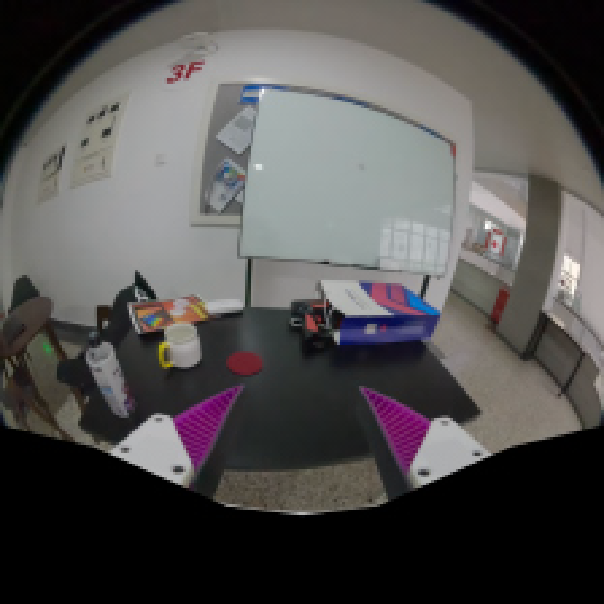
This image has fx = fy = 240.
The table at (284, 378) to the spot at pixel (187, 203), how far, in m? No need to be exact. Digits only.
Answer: 1.28
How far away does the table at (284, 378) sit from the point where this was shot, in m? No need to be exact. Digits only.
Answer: 0.54
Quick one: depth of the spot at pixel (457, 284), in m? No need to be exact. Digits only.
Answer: 4.11
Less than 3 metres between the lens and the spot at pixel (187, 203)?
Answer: Yes
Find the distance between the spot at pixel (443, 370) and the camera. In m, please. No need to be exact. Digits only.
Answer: 0.62
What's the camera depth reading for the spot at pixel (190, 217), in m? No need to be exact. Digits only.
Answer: 1.30
